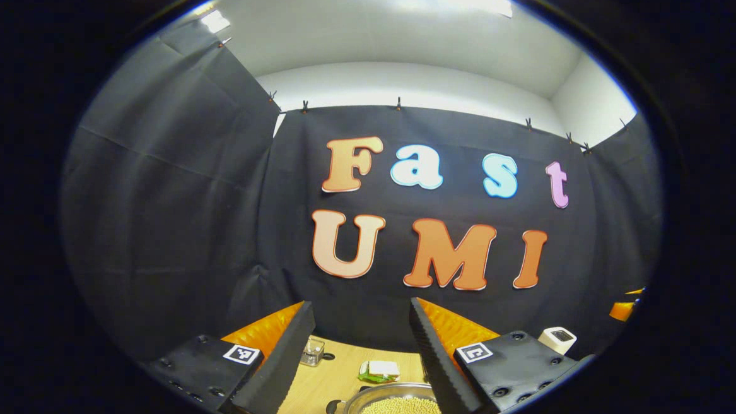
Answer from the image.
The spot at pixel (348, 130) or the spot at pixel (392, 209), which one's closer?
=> The spot at pixel (392, 209)
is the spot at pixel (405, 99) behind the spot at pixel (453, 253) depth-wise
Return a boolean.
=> True
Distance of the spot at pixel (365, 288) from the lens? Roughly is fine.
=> About 0.81 metres
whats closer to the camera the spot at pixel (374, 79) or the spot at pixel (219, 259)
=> The spot at pixel (219, 259)
